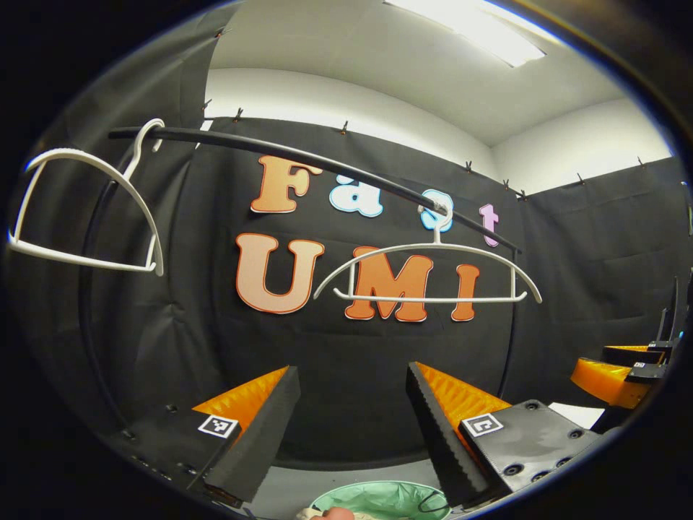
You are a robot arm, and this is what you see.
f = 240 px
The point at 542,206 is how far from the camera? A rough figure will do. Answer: ~105 centimetres
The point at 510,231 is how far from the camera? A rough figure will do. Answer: ~109 centimetres
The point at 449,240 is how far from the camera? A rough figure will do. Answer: ~96 centimetres
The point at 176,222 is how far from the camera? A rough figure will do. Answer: ~70 centimetres
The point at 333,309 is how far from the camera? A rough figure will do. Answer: ~80 centimetres
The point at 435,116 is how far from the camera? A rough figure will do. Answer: ~163 centimetres
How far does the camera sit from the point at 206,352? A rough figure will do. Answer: ~68 centimetres
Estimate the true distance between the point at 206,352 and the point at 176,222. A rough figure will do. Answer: ~57 centimetres
